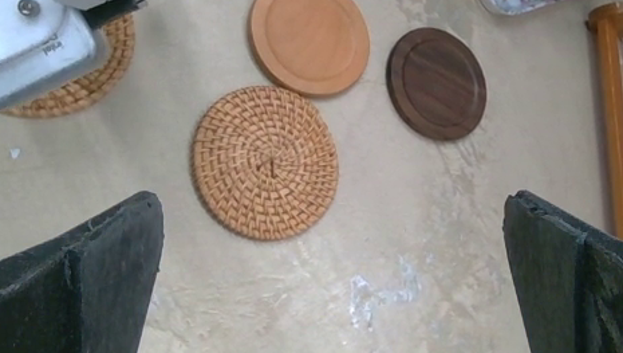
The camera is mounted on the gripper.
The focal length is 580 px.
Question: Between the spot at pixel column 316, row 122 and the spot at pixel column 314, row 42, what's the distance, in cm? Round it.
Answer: 6 cm

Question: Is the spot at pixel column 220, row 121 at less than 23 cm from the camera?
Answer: nope

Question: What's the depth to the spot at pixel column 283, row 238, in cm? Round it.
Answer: 37 cm

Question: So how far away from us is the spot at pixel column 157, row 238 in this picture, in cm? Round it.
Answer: 15 cm

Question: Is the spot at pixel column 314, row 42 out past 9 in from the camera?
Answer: yep

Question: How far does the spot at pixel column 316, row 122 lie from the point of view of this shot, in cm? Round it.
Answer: 39 cm

